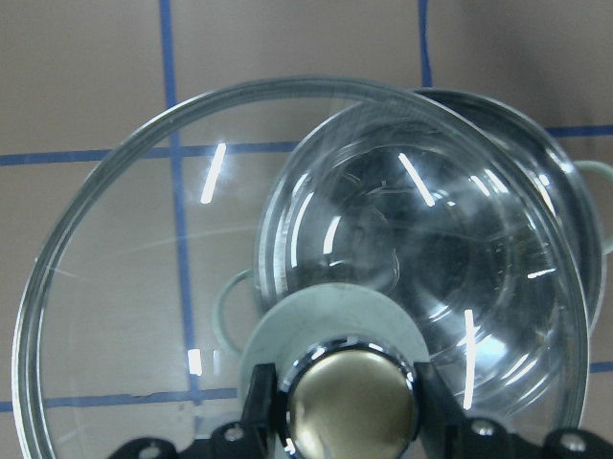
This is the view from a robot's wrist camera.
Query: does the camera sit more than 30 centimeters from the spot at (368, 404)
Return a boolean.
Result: false
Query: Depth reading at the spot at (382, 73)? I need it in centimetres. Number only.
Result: 42.2
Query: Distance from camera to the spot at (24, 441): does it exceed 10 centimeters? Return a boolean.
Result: true
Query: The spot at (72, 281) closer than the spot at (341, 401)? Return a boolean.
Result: false
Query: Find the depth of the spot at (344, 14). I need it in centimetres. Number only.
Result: 41.8
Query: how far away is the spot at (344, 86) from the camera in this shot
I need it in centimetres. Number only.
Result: 19.6
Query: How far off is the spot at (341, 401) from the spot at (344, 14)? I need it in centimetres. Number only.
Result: 38.3
